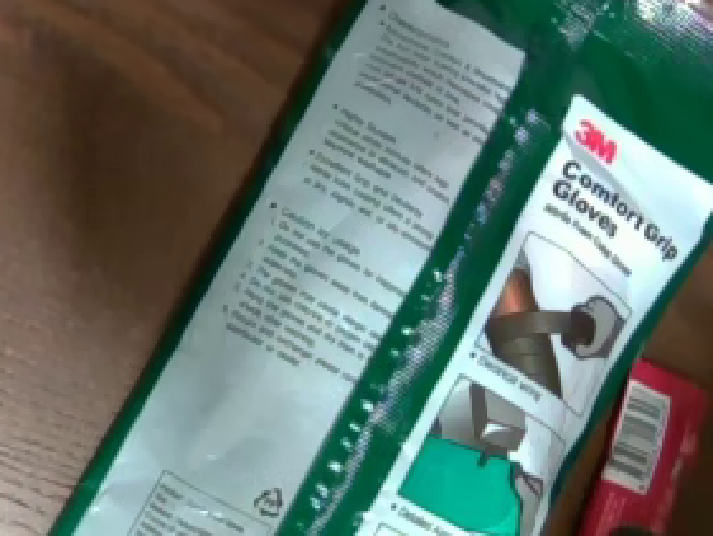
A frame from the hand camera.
- How far is the spot at (470,260) to the spot at (275,3), in cm? Roughly is fine.
- 10 centimeters
- Depth to the spot at (579,311), please. (Unit: cm) Roughly is fine.
- 26 centimeters
- Is the spot at (455,118) less than 13 centimeters away from where the picture was taken?
- No
